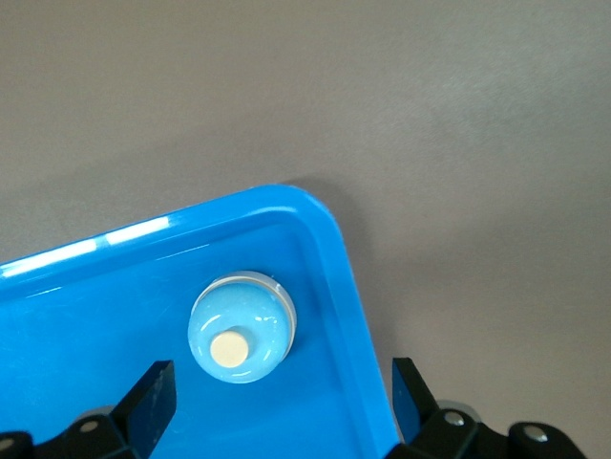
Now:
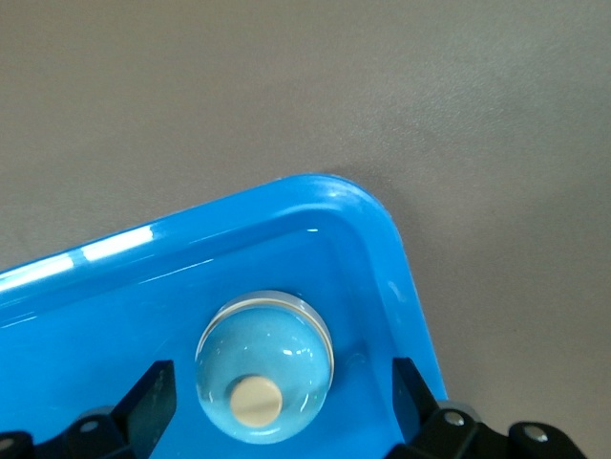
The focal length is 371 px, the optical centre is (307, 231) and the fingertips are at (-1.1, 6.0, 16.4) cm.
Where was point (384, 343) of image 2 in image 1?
[332, 317]
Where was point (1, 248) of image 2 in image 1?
[48, 231]
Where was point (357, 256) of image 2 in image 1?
[313, 248]
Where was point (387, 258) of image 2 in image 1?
[331, 251]
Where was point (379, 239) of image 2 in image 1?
[326, 236]
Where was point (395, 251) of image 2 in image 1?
[338, 246]
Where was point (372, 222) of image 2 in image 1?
[321, 223]
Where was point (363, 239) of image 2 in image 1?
[314, 235]
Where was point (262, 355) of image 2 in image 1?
[237, 318]
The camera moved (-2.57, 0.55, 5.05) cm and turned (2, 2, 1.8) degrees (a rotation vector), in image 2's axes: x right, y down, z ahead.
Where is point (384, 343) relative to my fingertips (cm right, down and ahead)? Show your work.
Same point in image 1: (332, 317)
Lens distortion: small
With the camera's turn undone = (332, 317) rotated by (-2, -2, -1.8) degrees = (322, 330)
Parallax in x = 322 - 384 = -62 px
Pixels from centre = 322 - 307 = 15 px
Depth = (focal length * move right - pixels from centre * move ahead) / parallax = (371 * (-2.57) - 15 * 5.05) / (-62) = (-953.47 - 75.75) / (-62) = -1029.22 / (-62) = 16.6 cm
Right of the camera = (x - centre x) * depth / focal length = (384 - 307) * 16.6 / 371 = 3.4 cm
Down from the camera = (y - centre y) * depth / focal length = (343 - 231) * 16.6 / 371 = 5.0 cm
From the fingertips = (right, down, depth) - fingertips = (3.4, 5.0, 16.6) - (-1.1, 6.0, 16.4) = (4.5, -1.0, 0.2) cm
If I closed now, would that point be between the fingertips? maybe
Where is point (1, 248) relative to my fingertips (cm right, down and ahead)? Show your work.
Same point in image 1: (48, 231)
Lens distortion: small
With the camera's turn undone = (48, 231) rotated by (-2, -2, -1.8) degrees = (28, 253)
Parallax in x = 28 - 1 = 27 px
Pixels from centre = 28 - 307 = -279 px
Depth = (focal length * move right - pixels from centre * move ahead) / parallax = (371 * (-2.57) - (-279) * 5.05) / 27 = (-953.47 - (-1408.95)) / 27 = 455.48 / 27 = 16.9 cm
Right of the camera ≈ -14.1 cm
Down from the camera ≈ 0.8 cm
From the fingertips = (right, down, depth) - fingertips = (-14.1, 0.8, 16.9) - (-1.1, 6.0, 16.4) = (-13.0, -5.2, 0.5) cm
If I closed now, would that point be between the fingertips? no
